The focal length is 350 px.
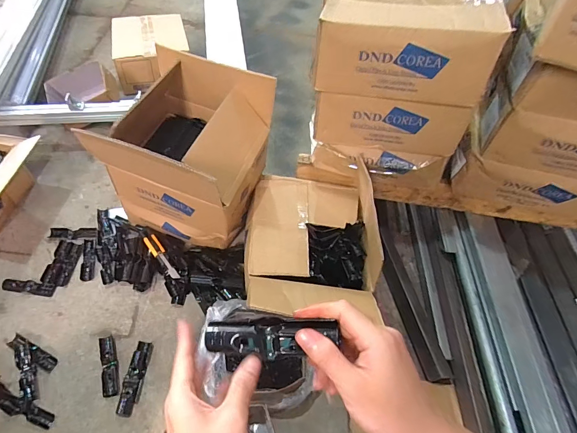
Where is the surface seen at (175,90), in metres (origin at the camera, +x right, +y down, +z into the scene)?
(-0.290, -0.320, 0.892)

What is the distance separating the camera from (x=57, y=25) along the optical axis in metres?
1.471

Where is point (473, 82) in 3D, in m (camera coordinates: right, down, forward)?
(0.324, -0.236, 0.686)

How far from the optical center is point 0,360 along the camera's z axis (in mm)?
709

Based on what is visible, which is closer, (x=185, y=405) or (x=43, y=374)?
(x=185, y=405)

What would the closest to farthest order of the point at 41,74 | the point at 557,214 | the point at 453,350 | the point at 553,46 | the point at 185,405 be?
the point at 185,405 < the point at 553,46 < the point at 453,350 < the point at 557,214 < the point at 41,74

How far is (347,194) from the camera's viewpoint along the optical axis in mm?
992

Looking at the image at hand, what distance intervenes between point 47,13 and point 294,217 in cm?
139.0

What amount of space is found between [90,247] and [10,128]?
621 mm

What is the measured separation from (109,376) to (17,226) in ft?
1.761

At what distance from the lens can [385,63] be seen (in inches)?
26.97

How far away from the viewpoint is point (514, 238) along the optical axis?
0.991m

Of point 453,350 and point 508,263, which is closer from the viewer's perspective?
point 453,350

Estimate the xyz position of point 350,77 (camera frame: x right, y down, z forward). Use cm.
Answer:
(11.6, -26.8, 72.2)

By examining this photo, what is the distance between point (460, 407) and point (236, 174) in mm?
701

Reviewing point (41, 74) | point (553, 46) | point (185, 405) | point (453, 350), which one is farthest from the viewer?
point (41, 74)

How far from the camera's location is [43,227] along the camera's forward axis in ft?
3.111

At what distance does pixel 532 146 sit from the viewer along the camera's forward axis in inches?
31.75

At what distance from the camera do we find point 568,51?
60.5 cm

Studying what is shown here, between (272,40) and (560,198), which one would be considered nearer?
(560,198)

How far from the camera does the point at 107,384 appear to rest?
27.99 inches

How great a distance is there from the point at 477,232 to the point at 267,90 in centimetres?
66.1

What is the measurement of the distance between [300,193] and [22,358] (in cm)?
75.7
